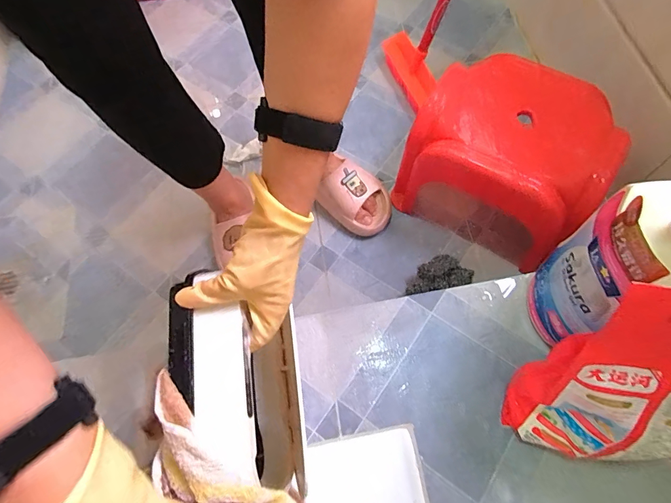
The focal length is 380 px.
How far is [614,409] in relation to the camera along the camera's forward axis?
32.8 centimetres

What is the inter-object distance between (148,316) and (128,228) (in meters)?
0.212

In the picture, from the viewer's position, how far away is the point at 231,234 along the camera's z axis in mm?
718

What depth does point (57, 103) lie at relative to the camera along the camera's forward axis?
40.05 inches

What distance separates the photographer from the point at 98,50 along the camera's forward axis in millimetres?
480

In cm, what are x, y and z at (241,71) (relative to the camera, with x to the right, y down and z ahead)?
(-25.7, -50.6, 110.4)

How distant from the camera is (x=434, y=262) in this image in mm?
685

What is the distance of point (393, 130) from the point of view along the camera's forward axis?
87.6 centimetres

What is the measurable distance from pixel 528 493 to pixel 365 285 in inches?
16.54

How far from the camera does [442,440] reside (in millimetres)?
469

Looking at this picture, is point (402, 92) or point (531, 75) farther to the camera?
point (402, 92)

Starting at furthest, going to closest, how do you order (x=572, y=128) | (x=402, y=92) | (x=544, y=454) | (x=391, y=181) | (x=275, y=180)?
(x=402, y=92) → (x=391, y=181) → (x=572, y=128) → (x=544, y=454) → (x=275, y=180)

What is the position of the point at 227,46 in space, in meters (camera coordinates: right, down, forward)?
(-0.295, -0.574, 1.101)

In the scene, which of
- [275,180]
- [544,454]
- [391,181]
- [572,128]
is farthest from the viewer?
[391,181]

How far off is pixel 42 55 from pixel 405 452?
24.48 inches

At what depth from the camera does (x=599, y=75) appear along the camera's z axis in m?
0.718

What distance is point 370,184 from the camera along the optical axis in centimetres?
75.5

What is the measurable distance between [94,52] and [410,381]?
559 mm

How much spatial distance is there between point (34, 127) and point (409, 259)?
92.9 cm

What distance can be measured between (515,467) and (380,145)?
66.4 centimetres

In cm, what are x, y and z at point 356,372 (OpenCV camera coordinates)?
(3.1, 16.5, 51.4)

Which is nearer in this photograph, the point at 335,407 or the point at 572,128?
the point at 335,407

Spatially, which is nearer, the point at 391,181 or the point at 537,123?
the point at 537,123
